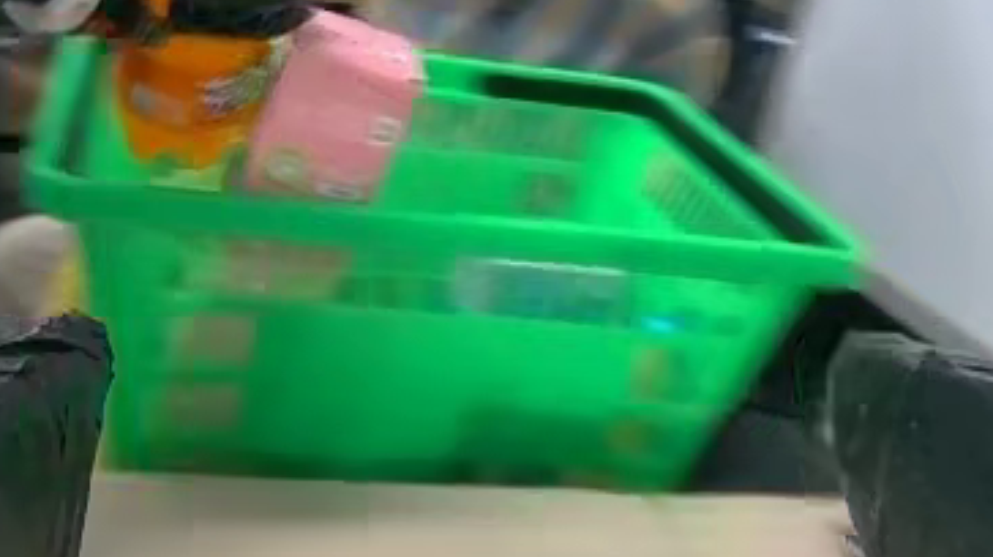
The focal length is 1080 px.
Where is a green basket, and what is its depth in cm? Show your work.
Position in the image: (571, 279)
Endpoints: (85, 255), (851, 285)
Apparent size = √((851 − 85)² + (285 − 255)²) = 767 px
True size ≈ 39.3 cm
Distance = focal length × true size ÷ apparent size = 1080 × 39.3 ÷ 767 = 55.3 cm
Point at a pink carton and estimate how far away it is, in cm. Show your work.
Position in the image: (334, 121)
Endpoints: (305, 193), (371, 28)
Apparent size = √((371 − 305)² + (193 − 28)²) = 178 px
True size ≈ 8.3 cm
Distance = focal length × true size ÷ apparent size = 1080 × 8.3 ÷ 178 = 50.4 cm
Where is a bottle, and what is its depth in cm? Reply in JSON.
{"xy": [189, 88], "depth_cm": 48.0}
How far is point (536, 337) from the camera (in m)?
0.56
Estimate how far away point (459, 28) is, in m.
1.14
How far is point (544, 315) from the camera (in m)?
0.56
